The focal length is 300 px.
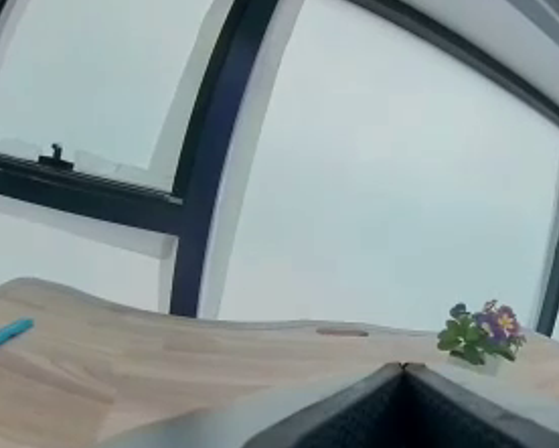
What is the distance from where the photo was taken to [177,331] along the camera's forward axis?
1.785 feet

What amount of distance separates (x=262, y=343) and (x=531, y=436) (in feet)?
1.783

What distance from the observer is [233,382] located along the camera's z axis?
42.4cm

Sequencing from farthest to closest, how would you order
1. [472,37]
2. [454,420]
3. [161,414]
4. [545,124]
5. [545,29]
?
[545,124] → [472,37] → [545,29] → [161,414] → [454,420]

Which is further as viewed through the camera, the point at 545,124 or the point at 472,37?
the point at 545,124

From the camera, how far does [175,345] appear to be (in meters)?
0.497

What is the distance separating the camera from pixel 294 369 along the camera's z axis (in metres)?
0.473

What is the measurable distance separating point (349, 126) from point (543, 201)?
107.4cm

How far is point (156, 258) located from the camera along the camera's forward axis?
914 mm

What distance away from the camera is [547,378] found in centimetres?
42.5

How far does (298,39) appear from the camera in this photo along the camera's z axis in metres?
0.908

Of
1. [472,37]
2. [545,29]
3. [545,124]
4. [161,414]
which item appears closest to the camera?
[161,414]

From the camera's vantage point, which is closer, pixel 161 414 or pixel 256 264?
pixel 161 414

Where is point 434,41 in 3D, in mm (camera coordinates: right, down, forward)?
(527, -696, 928)

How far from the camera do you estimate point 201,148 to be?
82.9 cm

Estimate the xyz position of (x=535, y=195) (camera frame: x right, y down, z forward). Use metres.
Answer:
(1.185, -0.138, 1.092)

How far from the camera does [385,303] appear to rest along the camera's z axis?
1.050 m

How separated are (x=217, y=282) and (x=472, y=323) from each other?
753 mm

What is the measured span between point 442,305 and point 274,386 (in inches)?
36.99

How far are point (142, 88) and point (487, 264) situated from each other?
4.668 feet

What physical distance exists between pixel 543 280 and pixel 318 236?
1222mm

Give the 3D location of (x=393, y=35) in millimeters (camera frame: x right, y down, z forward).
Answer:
(362, -682, 930)
